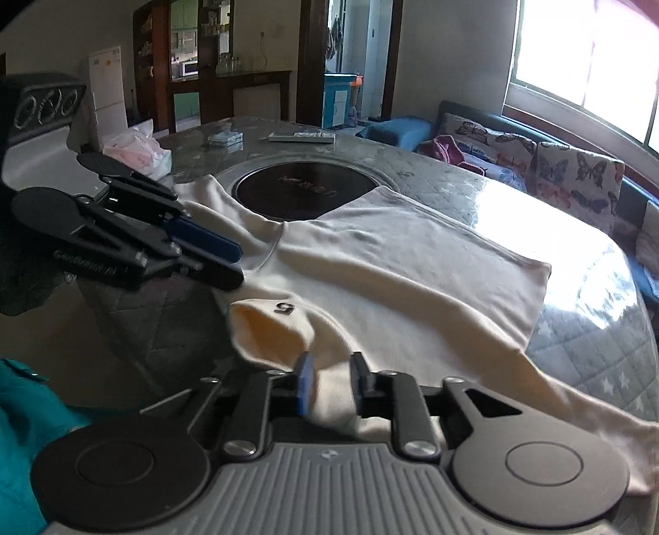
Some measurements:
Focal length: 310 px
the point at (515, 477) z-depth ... 41 mm
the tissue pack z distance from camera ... 423 mm
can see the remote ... yep
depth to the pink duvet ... no pink duvet in this image
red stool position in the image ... no red stool in view
